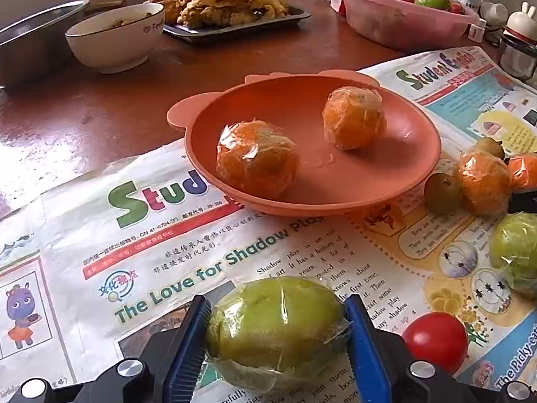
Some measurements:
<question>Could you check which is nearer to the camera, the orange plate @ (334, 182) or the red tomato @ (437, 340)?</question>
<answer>The red tomato.</answer>
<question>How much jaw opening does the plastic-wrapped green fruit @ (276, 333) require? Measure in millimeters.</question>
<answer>Around 46 millimeters.</answer>
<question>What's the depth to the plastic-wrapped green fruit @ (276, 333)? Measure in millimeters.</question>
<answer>Around 97 millimeters.</answer>
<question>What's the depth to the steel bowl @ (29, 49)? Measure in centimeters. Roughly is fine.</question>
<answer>Around 27 centimeters.</answer>
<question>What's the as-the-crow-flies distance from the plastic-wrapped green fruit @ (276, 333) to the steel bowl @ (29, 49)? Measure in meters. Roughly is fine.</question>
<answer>Around 0.41 meters.</answer>
